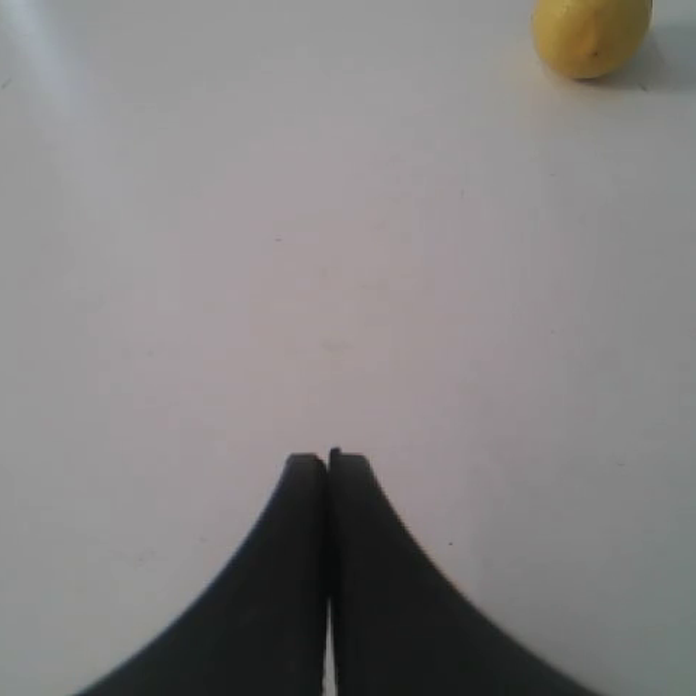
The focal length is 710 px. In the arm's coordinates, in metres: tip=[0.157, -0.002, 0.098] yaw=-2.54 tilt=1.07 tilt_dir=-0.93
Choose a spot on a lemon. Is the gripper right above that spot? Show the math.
Lemon: pixel (593, 32)
Going straight down, the gripper lands at: (347, 676)
Gap right in the picture ≈ 0.125 m
Gap up in the picture ≈ 0.268 m
Picture right, in the arm's axes = (cos(yaw), sin(yaw)) = (cos(-2.54), sin(-2.54)) = (-0.824, -0.566)
Picture up, in the arm's axes = (-sin(yaw), cos(yaw)) = (0.566, -0.824)
Move = gap right × picture right + gap up × picture up = 0.125 × (-0.824, -0.566) + 0.268 × (0.566, -0.824) = (0.049, -0.292) m
New position = tip + move = (0.157, -0.002) + (0.049, -0.292) = (0.206, -0.294) m
Length of the move = √(0.049² + (-0.292)²) = 0.296 m
Lined up (within 0.02 m)? 0.296 ≥ 0.02, so no
